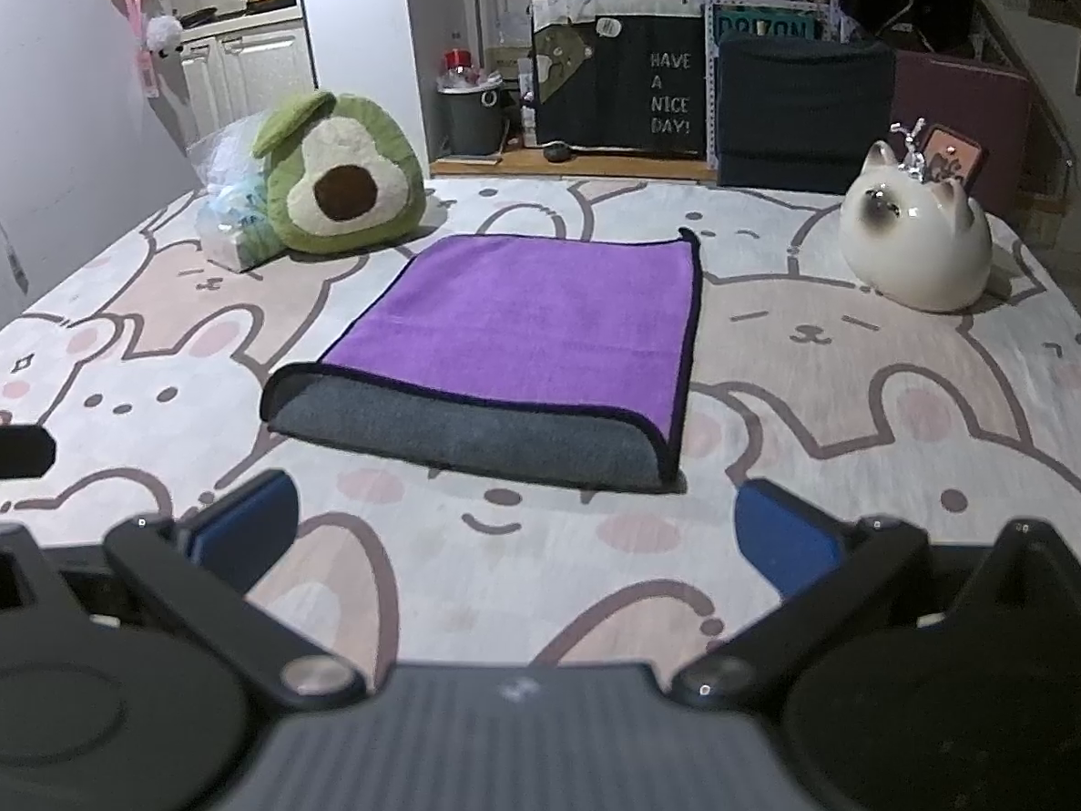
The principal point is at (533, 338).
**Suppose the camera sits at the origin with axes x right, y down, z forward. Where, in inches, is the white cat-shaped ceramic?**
(13.7, -2.8, 20.4)

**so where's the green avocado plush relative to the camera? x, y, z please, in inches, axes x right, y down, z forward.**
(-7.3, -6.3, 27.6)

